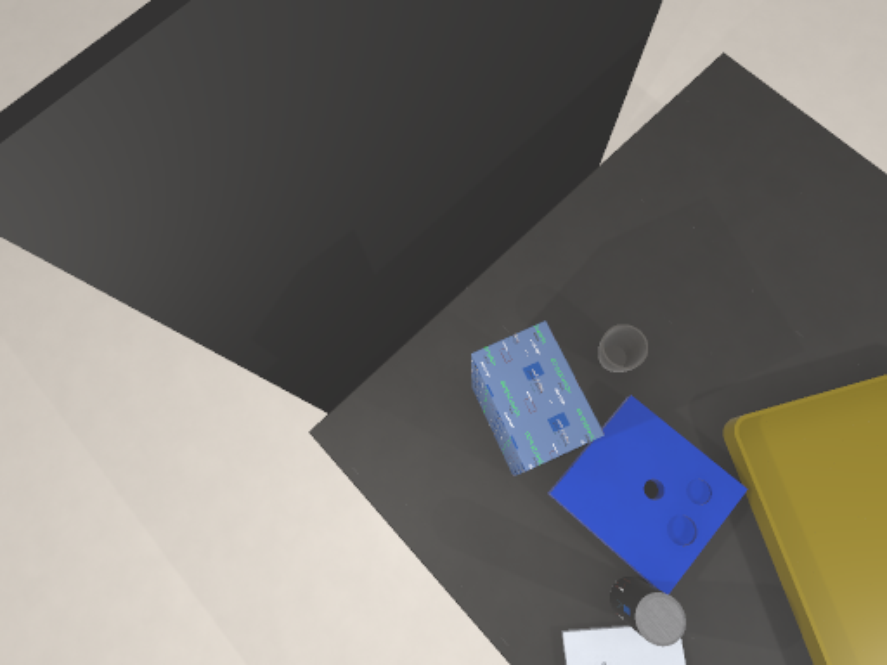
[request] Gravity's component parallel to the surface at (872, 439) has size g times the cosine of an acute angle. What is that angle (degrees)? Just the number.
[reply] 90
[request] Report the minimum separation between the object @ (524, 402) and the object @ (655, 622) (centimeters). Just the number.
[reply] 17
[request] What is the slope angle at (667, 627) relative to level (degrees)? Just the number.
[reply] 0
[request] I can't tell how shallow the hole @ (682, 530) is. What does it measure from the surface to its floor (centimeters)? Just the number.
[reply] 1
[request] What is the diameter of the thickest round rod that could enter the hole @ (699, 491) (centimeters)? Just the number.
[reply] 3
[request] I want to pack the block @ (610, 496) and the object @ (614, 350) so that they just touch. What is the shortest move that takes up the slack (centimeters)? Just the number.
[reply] 3
